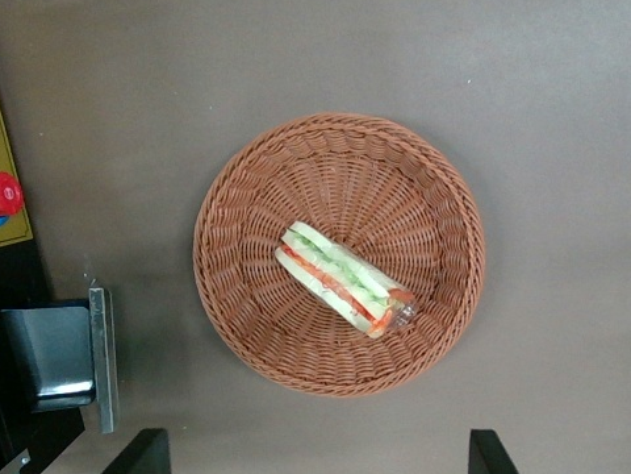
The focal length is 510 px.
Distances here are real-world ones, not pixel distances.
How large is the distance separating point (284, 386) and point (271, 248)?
0.151 meters

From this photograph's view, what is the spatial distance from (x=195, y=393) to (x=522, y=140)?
18.63 inches

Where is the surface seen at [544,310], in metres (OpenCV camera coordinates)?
(0.262, 0.083, 0.558)

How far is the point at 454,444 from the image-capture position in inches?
23.65

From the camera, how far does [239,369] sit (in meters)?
0.606

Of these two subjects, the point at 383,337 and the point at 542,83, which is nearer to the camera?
the point at 542,83

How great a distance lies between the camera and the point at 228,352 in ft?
1.979

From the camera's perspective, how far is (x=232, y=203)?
534 mm

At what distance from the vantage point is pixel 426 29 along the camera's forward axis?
0.516 metres

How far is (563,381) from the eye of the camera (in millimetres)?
572

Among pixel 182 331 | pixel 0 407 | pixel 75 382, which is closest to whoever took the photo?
pixel 0 407

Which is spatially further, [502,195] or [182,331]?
[182,331]

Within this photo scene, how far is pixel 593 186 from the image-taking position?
52.7cm

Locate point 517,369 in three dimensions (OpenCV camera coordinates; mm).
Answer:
(239, 156, 575)

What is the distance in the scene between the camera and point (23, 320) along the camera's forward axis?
1.715 ft

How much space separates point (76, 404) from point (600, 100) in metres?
0.625

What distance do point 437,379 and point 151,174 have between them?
1.302ft

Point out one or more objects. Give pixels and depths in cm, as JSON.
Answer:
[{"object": "sandwich", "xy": [343, 278], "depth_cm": 47.7}, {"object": "basket", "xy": [251, 174], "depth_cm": 52.7}]
